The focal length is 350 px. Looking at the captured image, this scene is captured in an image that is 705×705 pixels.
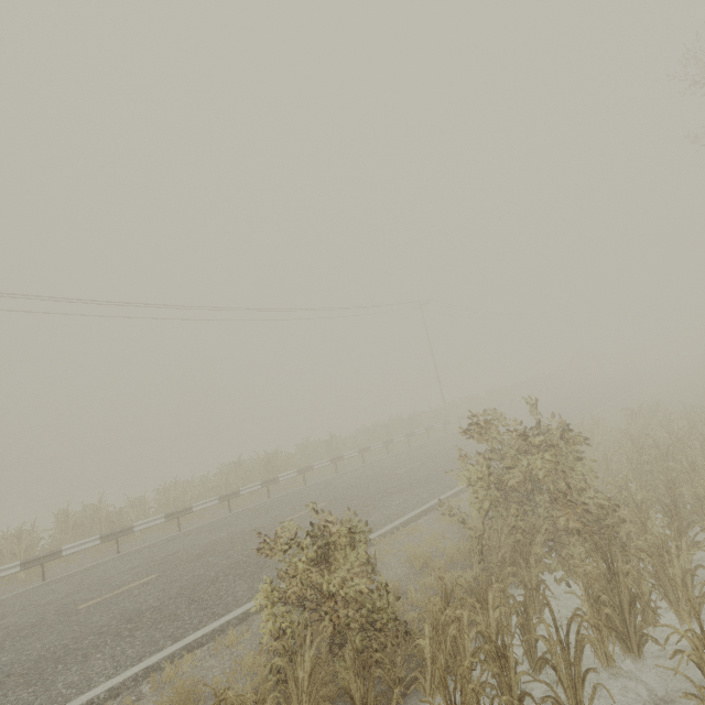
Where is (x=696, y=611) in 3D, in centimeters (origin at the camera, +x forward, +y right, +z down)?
(420, 410, 309)

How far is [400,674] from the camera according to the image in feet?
17.7

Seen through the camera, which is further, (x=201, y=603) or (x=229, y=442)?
(x=229, y=442)

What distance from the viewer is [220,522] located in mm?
13648

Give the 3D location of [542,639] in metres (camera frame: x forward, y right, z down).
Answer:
(4.64, 2.50, 3.77)

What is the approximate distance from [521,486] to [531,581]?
206cm

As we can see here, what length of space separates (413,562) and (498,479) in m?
2.94

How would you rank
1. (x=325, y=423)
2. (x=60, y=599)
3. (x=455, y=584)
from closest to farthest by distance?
(x=455, y=584)
(x=60, y=599)
(x=325, y=423)

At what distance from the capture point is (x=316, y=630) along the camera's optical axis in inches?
250

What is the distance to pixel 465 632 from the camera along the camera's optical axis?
5.12 meters

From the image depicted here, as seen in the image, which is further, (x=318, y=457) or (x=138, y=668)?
(x=318, y=457)

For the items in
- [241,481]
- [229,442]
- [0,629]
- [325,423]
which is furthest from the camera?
[325,423]

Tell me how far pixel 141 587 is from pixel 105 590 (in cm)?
110

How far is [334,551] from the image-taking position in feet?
19.4

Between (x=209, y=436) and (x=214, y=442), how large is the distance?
12.0 meters

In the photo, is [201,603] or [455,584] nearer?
[455,584]

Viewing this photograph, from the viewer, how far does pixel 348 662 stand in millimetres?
4762

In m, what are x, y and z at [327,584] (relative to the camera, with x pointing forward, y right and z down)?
(5.48, -0.39, 3.60)

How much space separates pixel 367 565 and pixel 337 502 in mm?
7968

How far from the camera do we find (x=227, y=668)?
629 centimetres
